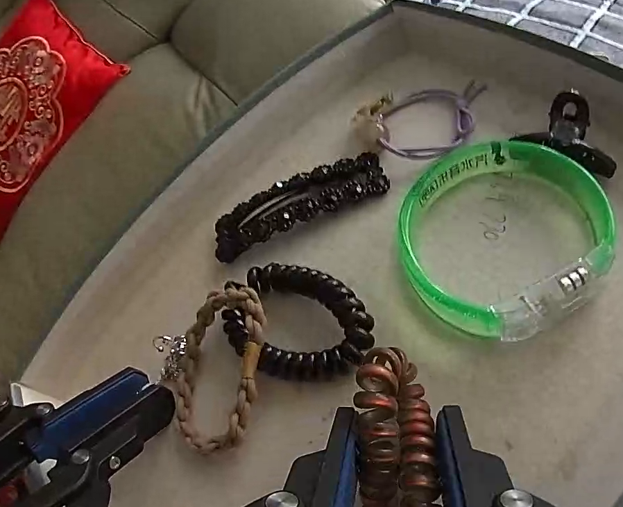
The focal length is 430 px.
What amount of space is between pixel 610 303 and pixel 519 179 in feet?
0.20

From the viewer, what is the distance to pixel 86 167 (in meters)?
0.52

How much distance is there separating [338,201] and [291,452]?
0.321 feet

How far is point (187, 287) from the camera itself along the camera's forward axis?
19.1cm

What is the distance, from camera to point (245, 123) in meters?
0.20

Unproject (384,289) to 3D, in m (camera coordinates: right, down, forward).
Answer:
(0.026, 0.013, 0.150)

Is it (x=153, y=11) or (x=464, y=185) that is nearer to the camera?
(x=464, y=185)

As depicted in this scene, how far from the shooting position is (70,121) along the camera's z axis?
64.9 cm

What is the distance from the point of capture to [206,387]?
15.9 cm

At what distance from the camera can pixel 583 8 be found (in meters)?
0.20

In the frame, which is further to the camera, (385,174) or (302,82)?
(302,82)

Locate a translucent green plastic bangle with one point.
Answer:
(504, 251)

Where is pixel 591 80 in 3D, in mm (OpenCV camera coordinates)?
(110, -77, 139)

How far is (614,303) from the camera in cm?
11.4

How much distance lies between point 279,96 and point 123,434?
16.5 cm

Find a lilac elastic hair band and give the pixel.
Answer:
(427,125)

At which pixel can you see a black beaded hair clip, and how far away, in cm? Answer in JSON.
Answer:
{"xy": [303, 205], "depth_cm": 17.5}

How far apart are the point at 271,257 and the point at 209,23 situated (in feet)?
1.73

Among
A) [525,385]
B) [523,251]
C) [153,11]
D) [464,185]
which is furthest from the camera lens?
[153,11]

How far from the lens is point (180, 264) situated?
7.88 inches
